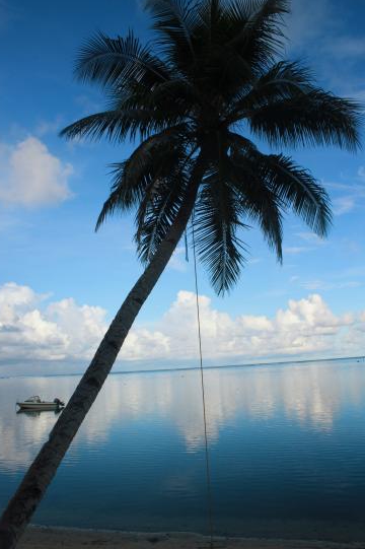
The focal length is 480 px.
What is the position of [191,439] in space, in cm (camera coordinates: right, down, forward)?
(59, 1136, 3339)

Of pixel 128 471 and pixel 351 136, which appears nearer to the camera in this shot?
pixel 351 136

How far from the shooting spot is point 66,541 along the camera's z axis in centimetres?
1217

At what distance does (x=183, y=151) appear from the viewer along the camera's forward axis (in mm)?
10470

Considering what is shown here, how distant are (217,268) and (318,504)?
10.2 m

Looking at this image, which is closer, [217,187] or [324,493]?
[217,187]

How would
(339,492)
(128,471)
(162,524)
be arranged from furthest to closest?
(128,471) > (339,492) > (162,524)

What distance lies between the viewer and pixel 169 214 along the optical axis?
37.2 feet

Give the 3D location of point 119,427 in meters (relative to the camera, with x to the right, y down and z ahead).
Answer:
(-5.56, 13.41, 42.49)

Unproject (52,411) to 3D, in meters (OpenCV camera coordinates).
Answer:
(-16.39, 17.19, 60.85)

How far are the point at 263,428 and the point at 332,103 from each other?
102 feet

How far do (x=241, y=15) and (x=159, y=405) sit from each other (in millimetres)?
60002

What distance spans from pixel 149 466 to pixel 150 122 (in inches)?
795

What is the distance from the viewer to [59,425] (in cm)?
619

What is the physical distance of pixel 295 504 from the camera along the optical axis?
1696 centimetres

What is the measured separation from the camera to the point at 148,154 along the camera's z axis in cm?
936

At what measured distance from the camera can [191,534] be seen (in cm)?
1294

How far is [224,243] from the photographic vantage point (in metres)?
11.6

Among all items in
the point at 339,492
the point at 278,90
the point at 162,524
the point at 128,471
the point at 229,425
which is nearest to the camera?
the point at 278,90

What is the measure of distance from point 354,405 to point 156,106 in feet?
152

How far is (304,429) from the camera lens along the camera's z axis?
35.2 meters

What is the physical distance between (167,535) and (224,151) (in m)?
10.0

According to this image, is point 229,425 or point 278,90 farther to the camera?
point 229,425
